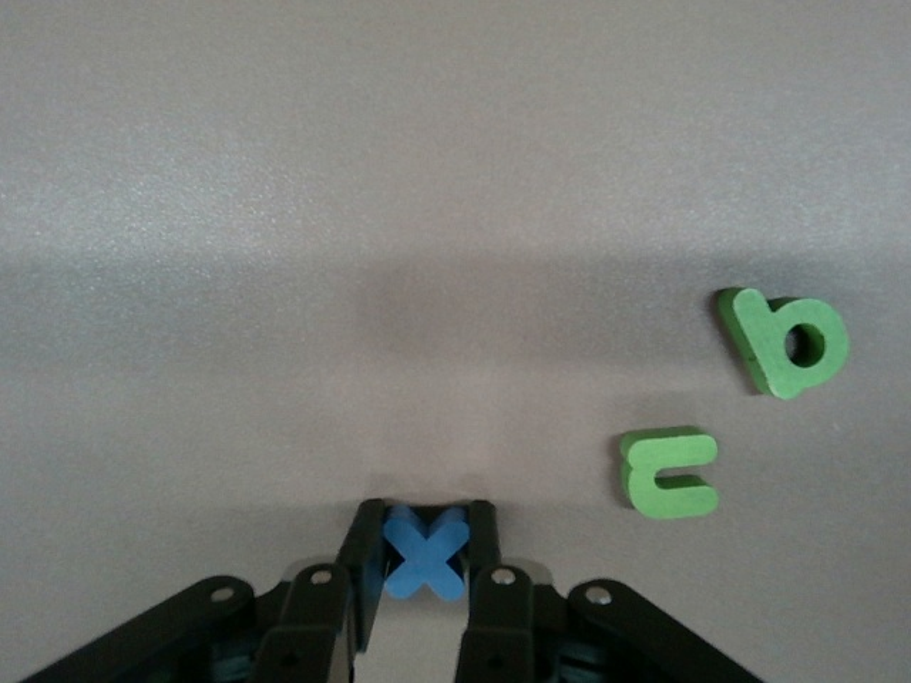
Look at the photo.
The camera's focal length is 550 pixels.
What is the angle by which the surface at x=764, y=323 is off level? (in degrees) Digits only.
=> 2
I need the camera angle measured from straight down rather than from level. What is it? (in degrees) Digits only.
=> 8
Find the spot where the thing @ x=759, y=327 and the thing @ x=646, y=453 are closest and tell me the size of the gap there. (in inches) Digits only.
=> 0.7
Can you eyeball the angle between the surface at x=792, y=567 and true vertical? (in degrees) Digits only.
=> 90
